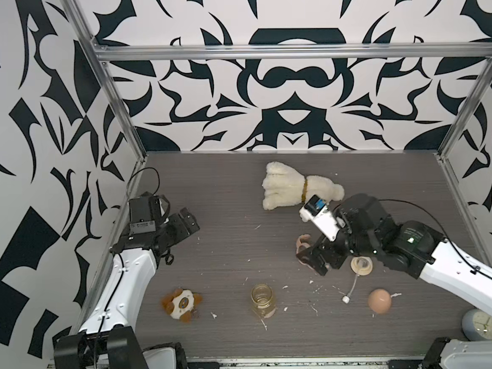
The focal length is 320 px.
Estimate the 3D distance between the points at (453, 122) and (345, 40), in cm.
53.4
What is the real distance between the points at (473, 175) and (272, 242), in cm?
74.5
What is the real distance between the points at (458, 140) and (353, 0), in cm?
66.9
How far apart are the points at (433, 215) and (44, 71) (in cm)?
91.8
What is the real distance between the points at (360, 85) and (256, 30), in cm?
37.8
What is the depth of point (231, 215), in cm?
106.1
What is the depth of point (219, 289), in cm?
89.5
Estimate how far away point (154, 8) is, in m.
0.857
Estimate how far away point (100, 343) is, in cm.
43.2
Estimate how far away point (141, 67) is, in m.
0.998
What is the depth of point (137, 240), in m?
0.601
